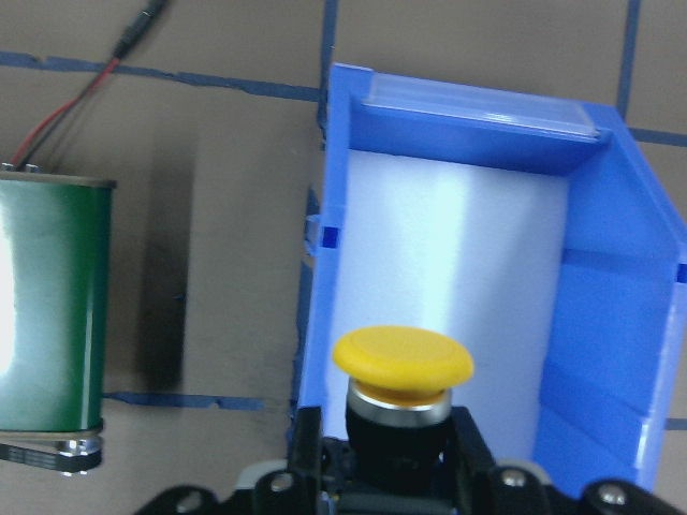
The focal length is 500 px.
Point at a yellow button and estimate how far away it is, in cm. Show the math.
Location: (397, 358)
Edge pixels: (335, 347), (473, 372)
Size in the image = sqrt((473 - 335)^2 + (372 - 347)^2) = 140 px
Physical size: about 4.1 cm
Depth = focal length * physical size / size in the image = 500 * 4.1 / 140 = 14.6 cm
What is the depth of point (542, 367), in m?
0.376
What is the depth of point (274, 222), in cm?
37.7
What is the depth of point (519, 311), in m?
0.370
